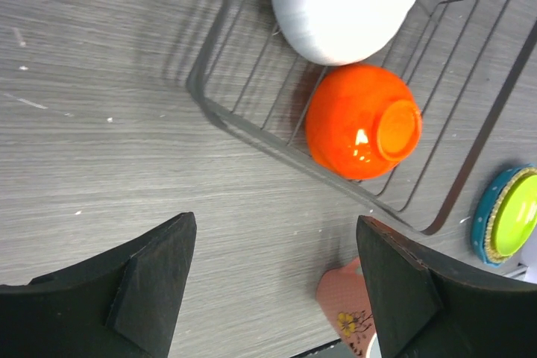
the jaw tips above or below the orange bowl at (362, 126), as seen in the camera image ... Below.
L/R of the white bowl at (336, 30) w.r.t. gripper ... Right.
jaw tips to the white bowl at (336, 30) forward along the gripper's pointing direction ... 14.1 centimeters.
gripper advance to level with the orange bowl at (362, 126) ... 11.9 centimeters.
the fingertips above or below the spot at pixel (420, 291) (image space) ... Above.
